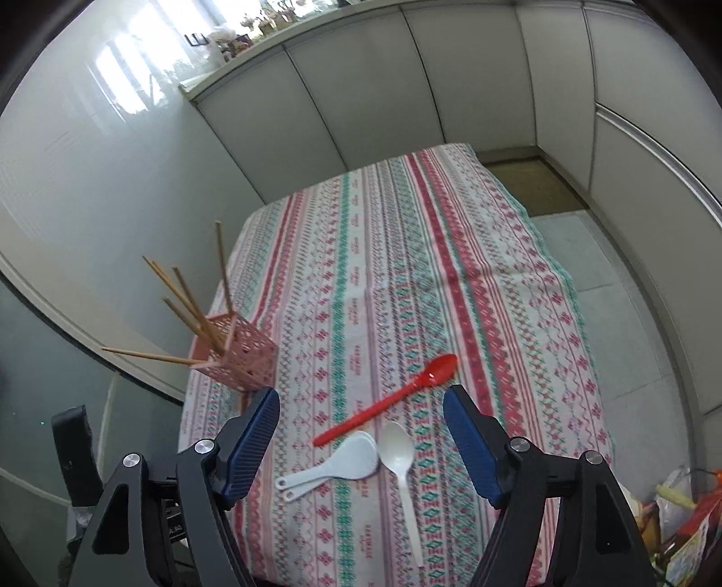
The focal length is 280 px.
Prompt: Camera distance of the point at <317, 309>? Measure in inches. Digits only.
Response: 16.1

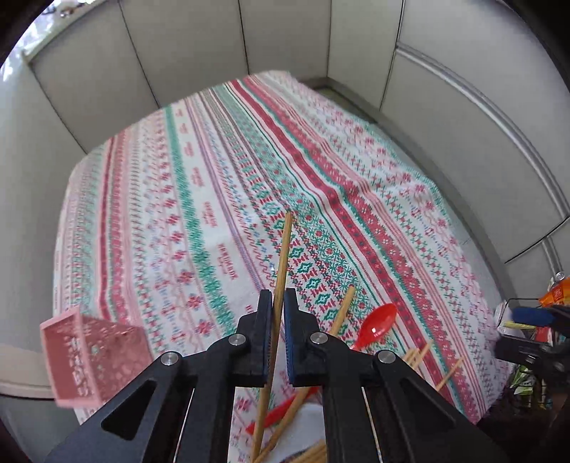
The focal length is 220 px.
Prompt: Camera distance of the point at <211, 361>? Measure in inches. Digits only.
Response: 2.6

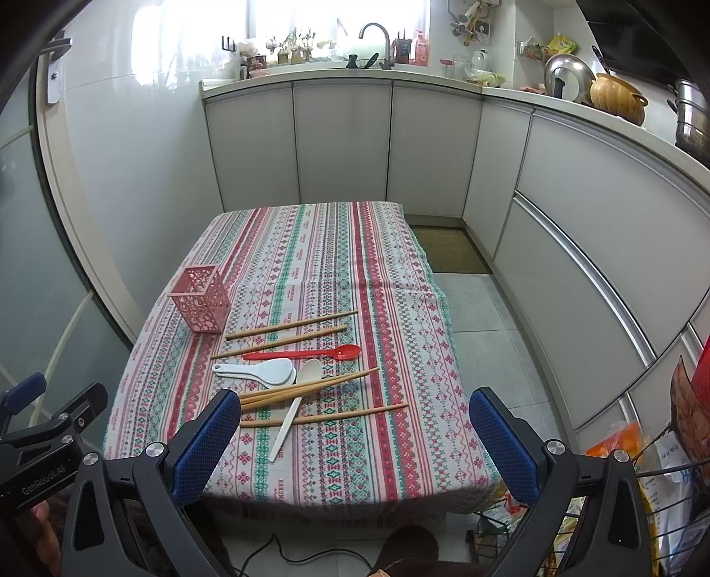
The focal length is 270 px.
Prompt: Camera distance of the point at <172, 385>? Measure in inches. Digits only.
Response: 14.6

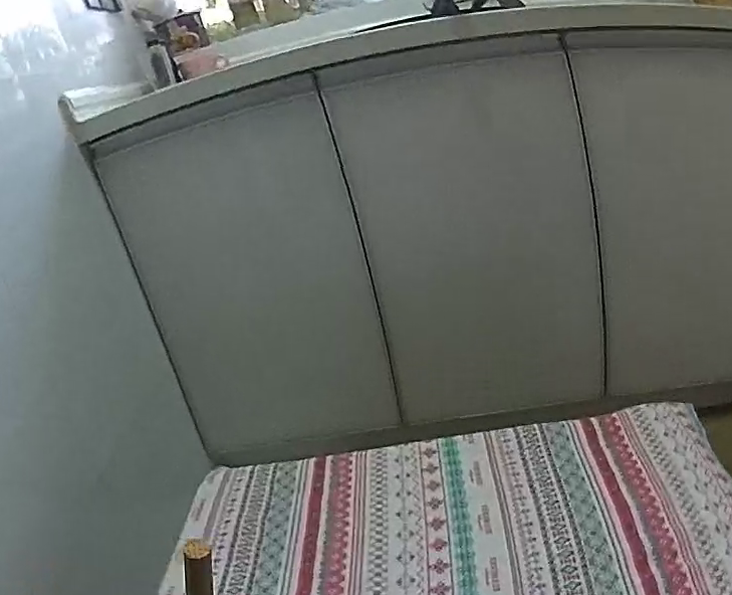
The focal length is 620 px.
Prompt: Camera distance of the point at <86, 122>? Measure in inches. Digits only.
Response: 37.5

